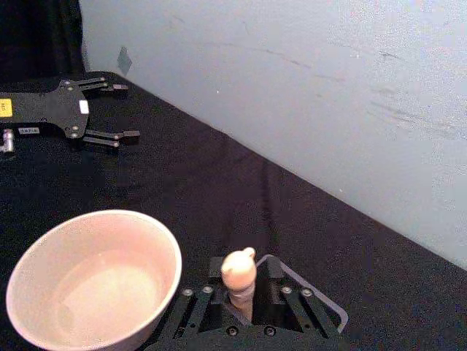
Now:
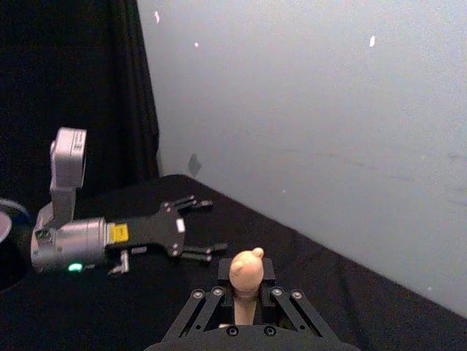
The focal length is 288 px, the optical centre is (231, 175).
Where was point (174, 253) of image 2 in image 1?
[73, 135]
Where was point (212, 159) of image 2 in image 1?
[143, 53]
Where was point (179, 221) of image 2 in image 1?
[82, 102]
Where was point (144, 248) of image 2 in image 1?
[36, 129]
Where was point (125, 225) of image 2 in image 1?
[8, 100]
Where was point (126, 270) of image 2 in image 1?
[10, 150]
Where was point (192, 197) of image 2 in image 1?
[103, 79]
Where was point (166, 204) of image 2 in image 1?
[68, 82]
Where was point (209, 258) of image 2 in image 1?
[116, 144]
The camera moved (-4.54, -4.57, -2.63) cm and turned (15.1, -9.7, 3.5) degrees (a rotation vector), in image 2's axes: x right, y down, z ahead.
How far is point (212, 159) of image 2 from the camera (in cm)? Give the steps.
Same point in image 1: (143, 53)
Lens distortion: small
With the camera's turn undone = (143, 53) rotated by (-15.1, 9.7, -3.5) degrees = (194, 142)
Shift in x = 194 − 212 = -18 px
Pixels from centre = 194 − 231 = -37 px
Depth = (focal length × move right − pixels from centre × move ahead) / shift = (288 × (-4.54) − (-37) × (-2.63)) / (-18) = (-1307.52 − 97.31) / (-18) = -1404.83 / (-18) = 78.0 cm
